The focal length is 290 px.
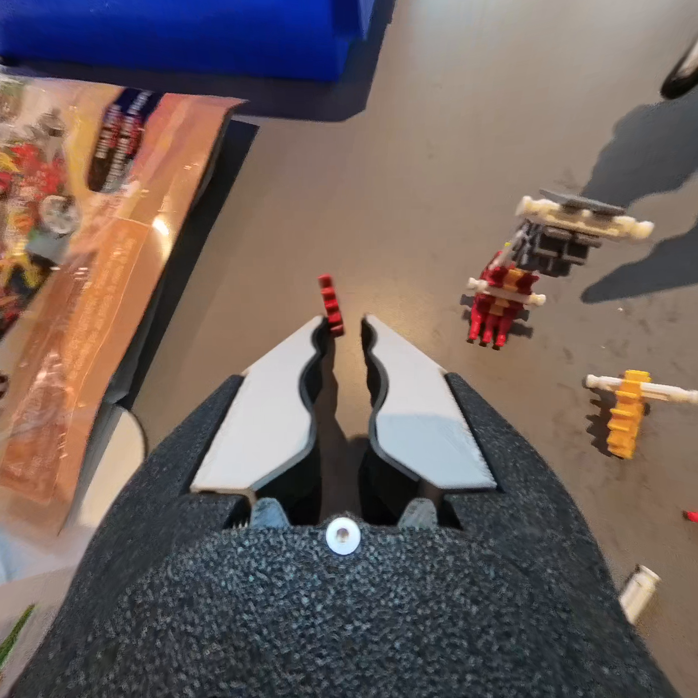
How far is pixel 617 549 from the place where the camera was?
0.411ft

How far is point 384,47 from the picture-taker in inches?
7.21

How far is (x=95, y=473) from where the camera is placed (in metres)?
0.15

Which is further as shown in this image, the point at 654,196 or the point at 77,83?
the point at 77,83

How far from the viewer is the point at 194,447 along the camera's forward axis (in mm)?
71

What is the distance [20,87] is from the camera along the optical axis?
19.4 cm

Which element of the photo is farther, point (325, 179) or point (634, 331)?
point (325, 179)

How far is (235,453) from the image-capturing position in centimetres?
7.0

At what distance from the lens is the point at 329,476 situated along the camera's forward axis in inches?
5.61

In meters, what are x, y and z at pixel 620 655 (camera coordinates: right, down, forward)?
(0.039, 0.044, 0.042)

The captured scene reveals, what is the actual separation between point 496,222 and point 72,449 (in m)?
0.24

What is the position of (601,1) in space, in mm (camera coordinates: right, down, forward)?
(148, -204, 172)

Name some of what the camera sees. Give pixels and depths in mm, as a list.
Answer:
- grey tabletop [377,181]: 168 mm

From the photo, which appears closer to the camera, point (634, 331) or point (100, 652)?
point (100, 652)

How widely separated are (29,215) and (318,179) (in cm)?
17.7

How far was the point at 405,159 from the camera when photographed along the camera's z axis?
0.17 meters

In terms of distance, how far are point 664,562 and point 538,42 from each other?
274 mm

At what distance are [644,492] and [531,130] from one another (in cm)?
18.9
